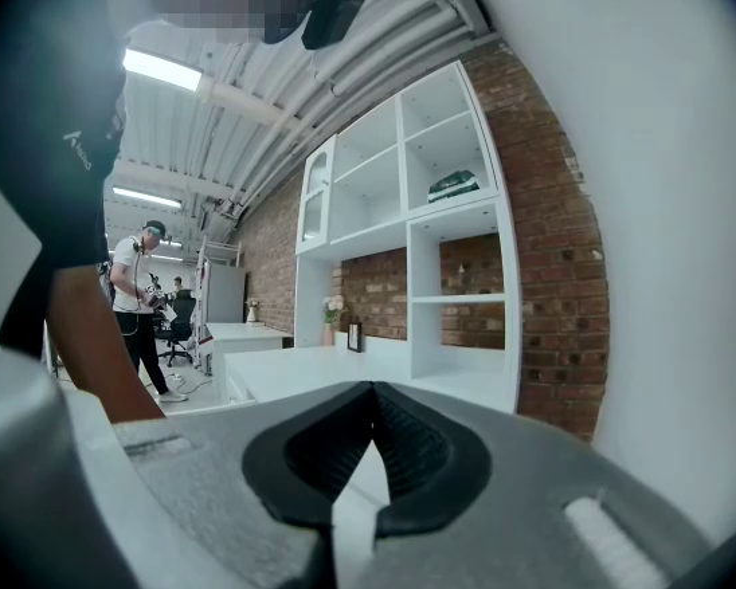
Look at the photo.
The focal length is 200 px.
Q: Guess how far the brick wall at pixel (547, 258) is from the lens.
1) 317 mm
2) 576 mm
A: 2
Q: The spot at pixel (426, 348) nearer to the lens than the spot at pixel (324, 305)?
1) No
2) Yes
A: 2
Q: If you measured from the camera, would the spot at pixel (540, 321) or the spot at pixel (501, 176) be closer?
1) the spot at pixel (540, 321)
2) the spot at pixel (501, 176)
A: 2
Q: What's the distance from my viewpoint to the spot at pixel (259, 149)?
1) 835 mm
2) 1703 mm
A: 2
